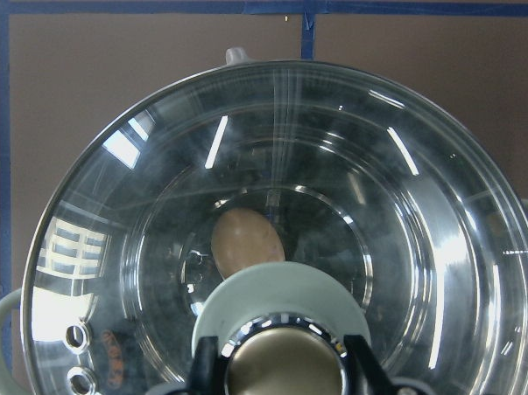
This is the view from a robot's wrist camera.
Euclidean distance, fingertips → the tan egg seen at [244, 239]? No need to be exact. 10 centimeters
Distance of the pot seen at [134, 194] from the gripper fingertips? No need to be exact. 12 centimeters
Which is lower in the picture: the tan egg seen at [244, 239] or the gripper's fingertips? the gripper's fingertips
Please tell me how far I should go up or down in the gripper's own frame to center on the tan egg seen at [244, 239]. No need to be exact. up: 3 centimeters
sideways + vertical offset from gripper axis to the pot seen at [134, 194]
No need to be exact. left: 7 centimeters, up: 6 centimeters
